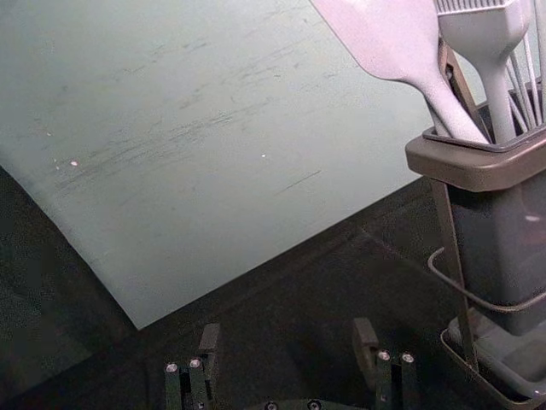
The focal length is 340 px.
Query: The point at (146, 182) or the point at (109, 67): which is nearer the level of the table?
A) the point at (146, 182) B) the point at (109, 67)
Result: A) the point at (146, 182)
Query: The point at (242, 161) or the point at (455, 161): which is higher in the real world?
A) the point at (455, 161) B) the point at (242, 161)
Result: A) the point at (455, 161)
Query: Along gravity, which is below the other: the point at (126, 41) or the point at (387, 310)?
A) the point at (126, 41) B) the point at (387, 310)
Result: B) the point at (387, 310)
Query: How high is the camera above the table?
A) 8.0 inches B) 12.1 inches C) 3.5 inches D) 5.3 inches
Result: B) 12.1 inches
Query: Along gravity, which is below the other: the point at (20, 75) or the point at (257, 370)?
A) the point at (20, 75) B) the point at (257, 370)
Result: B) the point at (257, 370)
